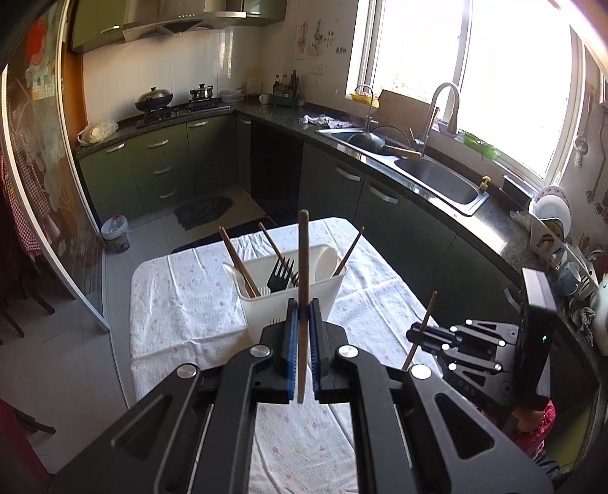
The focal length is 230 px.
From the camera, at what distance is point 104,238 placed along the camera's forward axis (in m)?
1.277

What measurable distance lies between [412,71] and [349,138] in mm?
688

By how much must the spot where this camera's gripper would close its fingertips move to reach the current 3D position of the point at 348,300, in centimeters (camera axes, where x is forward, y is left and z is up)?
(32.5, -9.4, -6.8)

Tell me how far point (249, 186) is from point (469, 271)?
5.418 feet

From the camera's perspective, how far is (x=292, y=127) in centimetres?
110.3

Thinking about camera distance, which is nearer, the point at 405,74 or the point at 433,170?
the point at 433,170

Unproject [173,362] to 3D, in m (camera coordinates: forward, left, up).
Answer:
(0.325, 0.221, -0.195)

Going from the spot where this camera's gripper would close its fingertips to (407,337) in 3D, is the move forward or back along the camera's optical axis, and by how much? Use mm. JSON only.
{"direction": "forward", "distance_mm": 95}

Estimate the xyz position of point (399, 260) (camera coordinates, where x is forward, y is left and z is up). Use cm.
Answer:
(84.8, -37.4, -4.3)

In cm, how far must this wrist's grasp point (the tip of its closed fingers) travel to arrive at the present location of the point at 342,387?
6.7

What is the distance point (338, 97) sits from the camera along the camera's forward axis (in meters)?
1.420

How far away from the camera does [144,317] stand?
0.374 meters

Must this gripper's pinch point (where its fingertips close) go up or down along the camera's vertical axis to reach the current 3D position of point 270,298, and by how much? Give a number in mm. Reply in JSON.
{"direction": "down", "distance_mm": 23}

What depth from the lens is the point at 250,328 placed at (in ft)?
1.047

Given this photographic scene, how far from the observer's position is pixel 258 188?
1.691m

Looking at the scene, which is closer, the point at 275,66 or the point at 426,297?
the point at 426,297

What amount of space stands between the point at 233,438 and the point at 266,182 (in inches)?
63.31

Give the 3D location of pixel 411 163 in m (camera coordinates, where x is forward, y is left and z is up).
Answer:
(0.935, -0.499, 0.392)

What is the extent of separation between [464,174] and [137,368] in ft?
4.533

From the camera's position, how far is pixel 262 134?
4.403 feet

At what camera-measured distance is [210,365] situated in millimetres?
335

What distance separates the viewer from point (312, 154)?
41.06 inches

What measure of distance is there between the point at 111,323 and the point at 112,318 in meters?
0.035

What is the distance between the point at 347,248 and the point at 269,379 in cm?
52.5

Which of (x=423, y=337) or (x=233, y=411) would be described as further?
(x=423, y=337)

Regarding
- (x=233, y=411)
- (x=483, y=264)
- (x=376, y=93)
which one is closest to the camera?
(x=233, y=411)

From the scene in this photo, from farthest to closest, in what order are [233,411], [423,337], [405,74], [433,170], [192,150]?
[192,150], [405,74], [433,170], [423,337], [233,411]
